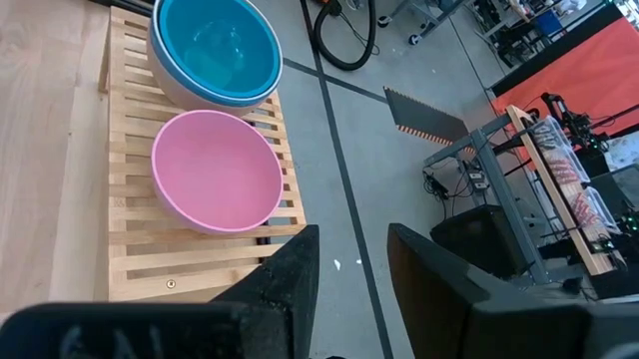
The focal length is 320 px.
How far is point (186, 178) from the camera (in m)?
0.360
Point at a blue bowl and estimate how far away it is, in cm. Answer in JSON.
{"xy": [214, 40], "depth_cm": 44.5}
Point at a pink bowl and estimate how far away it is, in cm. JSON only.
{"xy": [214, 160], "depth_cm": 38.0}
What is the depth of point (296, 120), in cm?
209.5
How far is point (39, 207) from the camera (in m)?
0.433
